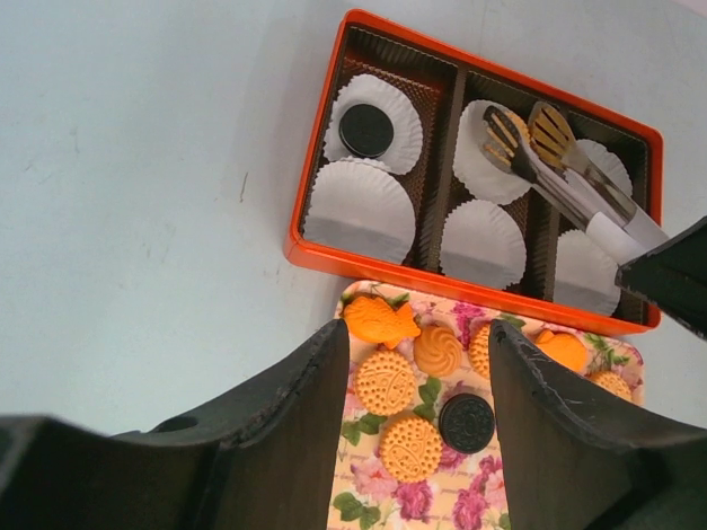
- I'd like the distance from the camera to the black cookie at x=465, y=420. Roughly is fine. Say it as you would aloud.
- thirty-eight centimetres
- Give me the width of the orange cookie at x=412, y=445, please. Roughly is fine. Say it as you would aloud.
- five centimetres
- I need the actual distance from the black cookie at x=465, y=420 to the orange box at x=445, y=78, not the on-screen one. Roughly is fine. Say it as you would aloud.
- twenty-nine centimetres
